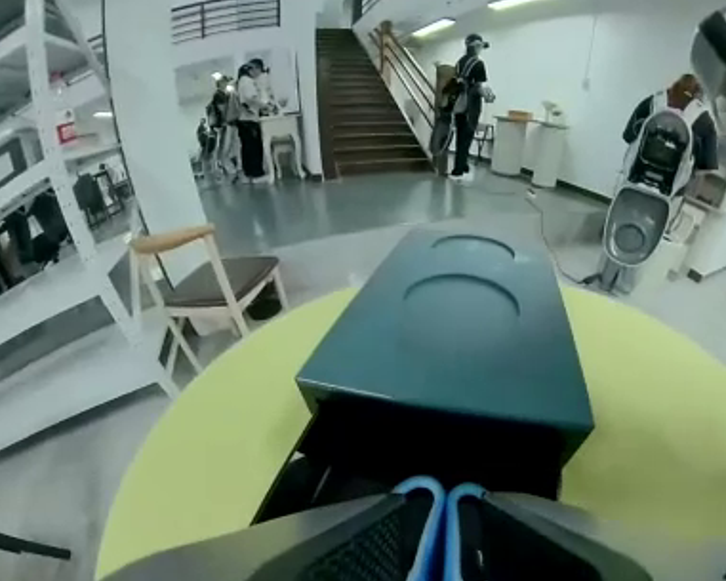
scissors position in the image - Not in frame
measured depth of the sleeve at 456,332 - 0.16 m
